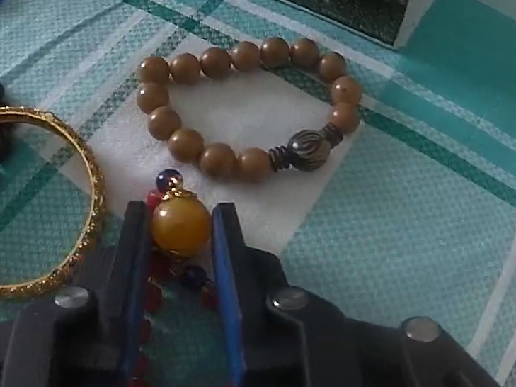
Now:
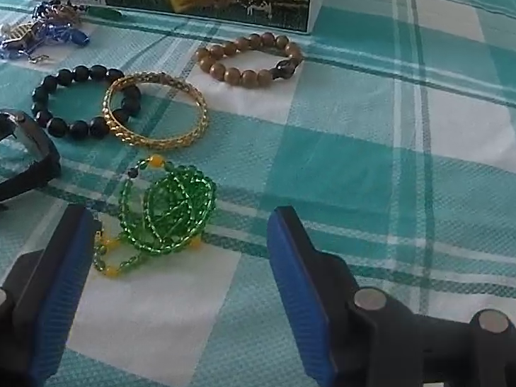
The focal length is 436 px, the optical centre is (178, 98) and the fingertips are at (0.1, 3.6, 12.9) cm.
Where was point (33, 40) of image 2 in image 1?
out of view
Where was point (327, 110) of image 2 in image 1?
[362, 277]
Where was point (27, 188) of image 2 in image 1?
out of view
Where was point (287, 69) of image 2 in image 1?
[310, 152]
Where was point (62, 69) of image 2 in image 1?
out of view
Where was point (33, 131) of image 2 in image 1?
out of view
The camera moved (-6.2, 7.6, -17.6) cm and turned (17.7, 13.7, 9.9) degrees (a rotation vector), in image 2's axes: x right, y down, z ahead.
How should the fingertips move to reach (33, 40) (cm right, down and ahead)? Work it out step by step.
In image 1: out of view, so can't triangulate
Depth by eye: about 34.7 cm
Right of the camera: about -12.1 cm
Down from the camera: about -4.8 cm
Offset = (right, down, depth) - fingertips = (-12.1, -4.8, 34.7) - (0.1, 3.6, 12.9) = (-12.2, -8.4, 21.8) cm
Would closing now pinch that exact spot? no
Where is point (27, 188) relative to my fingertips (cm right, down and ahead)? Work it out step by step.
In image 1: out of view, so can't triangulate
Depth by eye: about 22.7 cm
Right of the camera: about -8.3 cm
Down from the camera: about 5.0 cm
Offset = (right, down, depth) - fingertips = (-8.3, 5.0, 22.7) - (0.1, 3.6, 12.9) = (-8.4, 1.4, 9.8) cm
Would closing now pinch that exact spot? no
